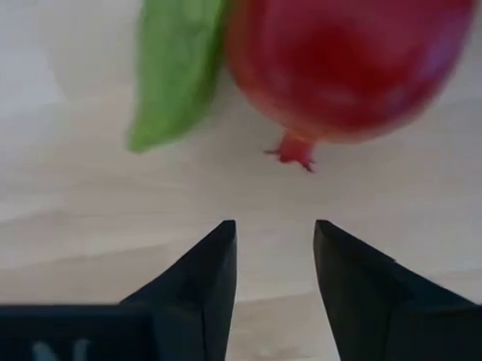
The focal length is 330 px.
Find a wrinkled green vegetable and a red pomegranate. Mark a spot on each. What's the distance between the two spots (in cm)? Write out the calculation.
Wrinkled green vegetable: at (181, 23), depth ~ 12.8 cm
Red pomegranate: at (341, 63), depth ~ 9.2 cm
Difference across the image ~ 6.0 cm
Depth difference = 12.8 - 9.2 = 3.6 cm
Straight-line distance = sqrt(difference across the image**2 + depth difference**2) = sqrt(6.0**2 + 3.6**2) = 7.0 cm
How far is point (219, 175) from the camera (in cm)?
17.7
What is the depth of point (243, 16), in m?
0.103
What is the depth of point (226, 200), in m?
0.181
